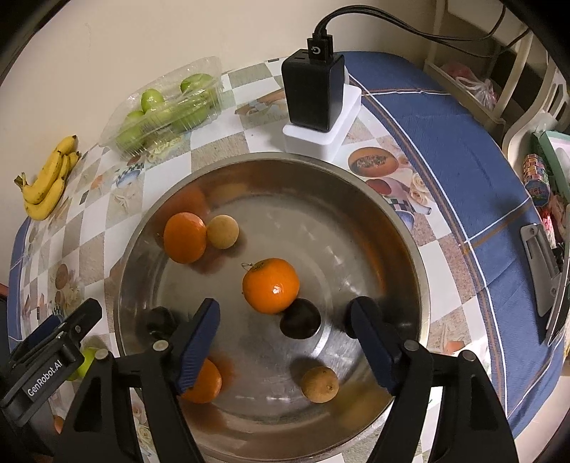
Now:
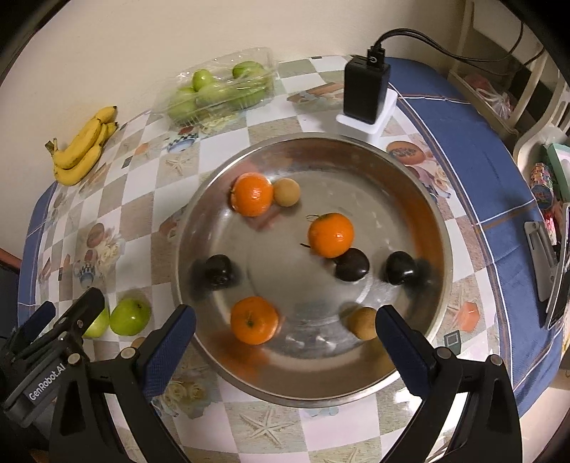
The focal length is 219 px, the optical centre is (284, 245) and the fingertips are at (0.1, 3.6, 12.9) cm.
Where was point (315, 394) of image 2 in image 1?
[279, 455]
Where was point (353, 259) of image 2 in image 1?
[299, 312]
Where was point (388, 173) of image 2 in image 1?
[343, 195]
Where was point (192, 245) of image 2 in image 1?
[132, 296]
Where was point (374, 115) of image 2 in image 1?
[327, 121]
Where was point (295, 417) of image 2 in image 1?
out of view
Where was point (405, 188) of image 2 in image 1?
[365, 212]
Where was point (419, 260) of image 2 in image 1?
[387, 299]
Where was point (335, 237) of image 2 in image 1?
[271, 291]
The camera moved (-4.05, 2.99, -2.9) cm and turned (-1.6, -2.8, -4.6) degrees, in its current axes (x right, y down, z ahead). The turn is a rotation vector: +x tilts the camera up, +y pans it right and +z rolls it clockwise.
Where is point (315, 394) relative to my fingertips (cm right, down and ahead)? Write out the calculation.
Match in image 1: (279, 455)
Lens distortion: too large to triangulate
Depth by eye ~ 12.7 cm
Right of the camera ~ 2.2 cm
Down from the camera ~ 10.5 cm
From the fingertips = (right, down, depth) - fingertips = (2.2, 10.5, 12.7) - (0.1, 3.6, 12.9) = (2.1, 6.9, -0.2) cm
If I closed now, would that point be between the fingertips? no
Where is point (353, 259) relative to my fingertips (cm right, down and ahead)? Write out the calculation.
Match in image 1: (299, 312)
Lens distortion: small
With the camera's turn undone = (299, 312) rotated by (1.6, 2.8, 4.6) degrees = (304, 307)
Disparity in x = 304 - 353 = -49 px
Pixels from centre = 304 - 284 = 20 px
Depth = (focal length * move right - pixels from centre * move ahead) / disparity = (219 * (-4.05) - 20 * (-2.9)) / (-49) = (-886.95 - (-58)) / (-49) = -828.95 / (-49) = 16.9 cm
Right of the camera ~ 5.5 cm
Down from the camera ~ 1.1 cm
From the fingertips = (right, down, depth) - fingertips = (5.5, 1.1, 16.9) - (0.1, 3.6, 12.9) = (5.4, -2.5, 4.0) cm
If I closed now, would that point be between the fingertips? no
